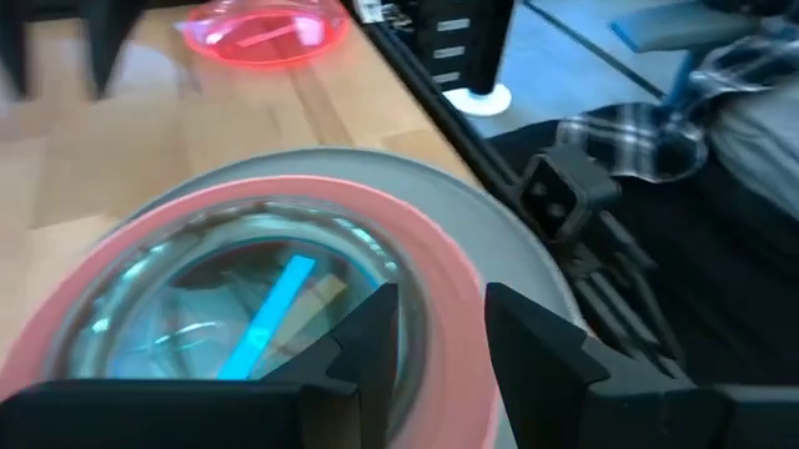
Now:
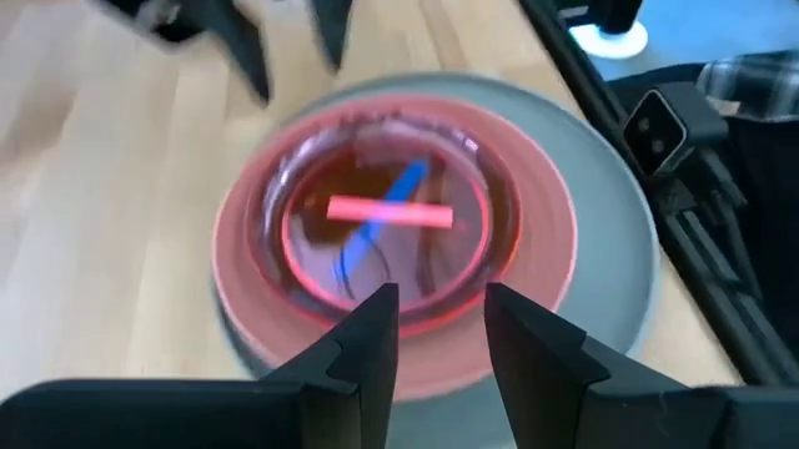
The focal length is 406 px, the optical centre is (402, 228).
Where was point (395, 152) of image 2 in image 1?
[269, 250]
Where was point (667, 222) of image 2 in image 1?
[577, 287]
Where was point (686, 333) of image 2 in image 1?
hidden
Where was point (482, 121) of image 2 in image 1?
[369, 203]
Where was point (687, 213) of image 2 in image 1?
[595, 276]
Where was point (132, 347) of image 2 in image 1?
out of view
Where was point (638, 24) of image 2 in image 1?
[501, 85]
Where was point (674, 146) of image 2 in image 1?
[571, 210]
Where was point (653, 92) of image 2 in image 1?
[541, 157]
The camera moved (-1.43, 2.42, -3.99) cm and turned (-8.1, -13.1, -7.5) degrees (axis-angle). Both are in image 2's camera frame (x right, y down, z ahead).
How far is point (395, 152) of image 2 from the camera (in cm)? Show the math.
Same point in image 1: (269, 250)
Lens distortion: small
With the camera's turn undone = (269, 250) rotated by (8.1, 13.1, 7.5) degrees = (368, 182)
Shift in y = 182 - 152 = 30 px
Pixels from centre = 182 - 228 = -46 px
Depth = (focal length · move down - pixels from centre · move ahead) / shift = (406 · 2.42 - (-46) · (-3.99)) / 30 = (982.52 - 183.54) / 30 = 798.98 / 30 = 26.6 cm
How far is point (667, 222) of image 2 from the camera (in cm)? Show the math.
Same point in image 1: (577, 287)
Lens distortion: small
With the camera's turn undone = (577, 287) rotated by (8.1, 13.1, 7.5) degrees = (690, 265)
Shift in y = 265 - 222 = 43 px
Pixels from centre = 265 - 228 = 37 px
Depth = (focal length · move down - pixels from centre · move ahead) / shift = (406 · 2.42 - 37 · (-3.99)) / 43 = (982.52 - (-147.63)) / 43 = 1130.15 / 43 = 26.3 cm
